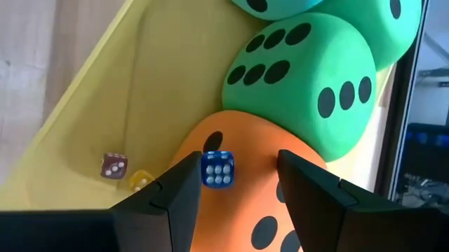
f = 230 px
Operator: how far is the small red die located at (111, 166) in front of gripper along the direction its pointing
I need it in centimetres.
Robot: Approximately 3.0 centimetres.
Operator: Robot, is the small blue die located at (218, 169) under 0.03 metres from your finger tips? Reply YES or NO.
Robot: YES.
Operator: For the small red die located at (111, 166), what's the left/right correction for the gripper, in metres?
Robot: 0.080 metres to the left.
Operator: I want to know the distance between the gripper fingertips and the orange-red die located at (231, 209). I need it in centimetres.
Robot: Approximately 2.1 centimetres.
